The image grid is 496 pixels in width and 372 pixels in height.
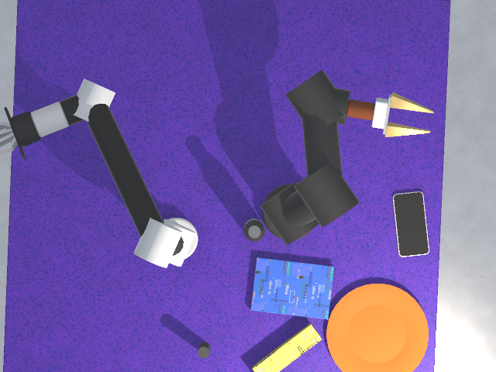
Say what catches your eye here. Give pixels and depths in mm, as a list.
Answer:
- book (292, 288): 3415 mm
- plate (377, 330): 3432 mm

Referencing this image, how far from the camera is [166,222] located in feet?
10.61

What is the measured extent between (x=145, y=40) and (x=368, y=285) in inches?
32.60

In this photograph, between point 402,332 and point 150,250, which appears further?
point 402,332

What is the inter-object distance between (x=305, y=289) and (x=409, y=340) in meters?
0.29

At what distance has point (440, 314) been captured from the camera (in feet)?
13.45

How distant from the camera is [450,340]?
410.2 centimetres

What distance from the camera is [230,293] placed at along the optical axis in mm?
3434

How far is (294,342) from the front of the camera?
3.40 meters

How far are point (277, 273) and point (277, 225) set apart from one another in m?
0.17

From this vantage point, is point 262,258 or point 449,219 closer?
point 262,258

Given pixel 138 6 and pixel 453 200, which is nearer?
pixel 138 6

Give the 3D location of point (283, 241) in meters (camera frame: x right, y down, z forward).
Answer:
(0.088, 0.139, 3.432)

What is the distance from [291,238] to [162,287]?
0.37 metres

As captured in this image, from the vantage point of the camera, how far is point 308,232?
11.155ft

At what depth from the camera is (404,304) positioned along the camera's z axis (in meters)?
3.42

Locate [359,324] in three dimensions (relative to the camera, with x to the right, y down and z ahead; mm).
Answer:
(281, 347, 3432)

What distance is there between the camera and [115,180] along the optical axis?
10.300 ft
